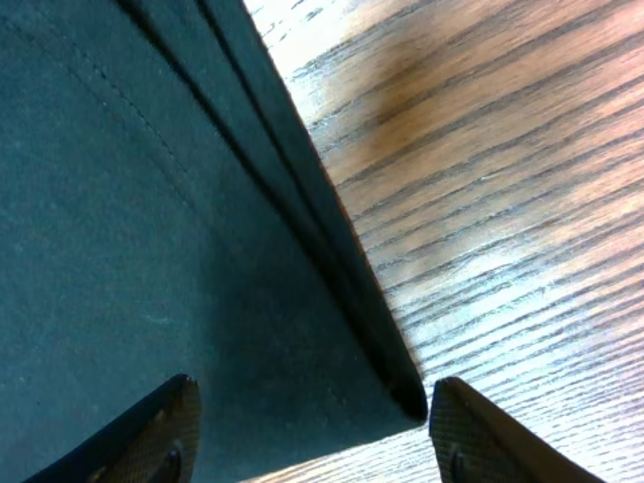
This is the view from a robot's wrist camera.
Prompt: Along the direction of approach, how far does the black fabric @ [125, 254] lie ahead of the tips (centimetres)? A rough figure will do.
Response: The along-axis distance from the fingertips to the black fabric @ [125, 254] works out to 4 cm.

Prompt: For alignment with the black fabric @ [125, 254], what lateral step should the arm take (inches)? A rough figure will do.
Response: Taken left-right from the claw, the black fabric @ [125, 254] is located 2 in to the left.

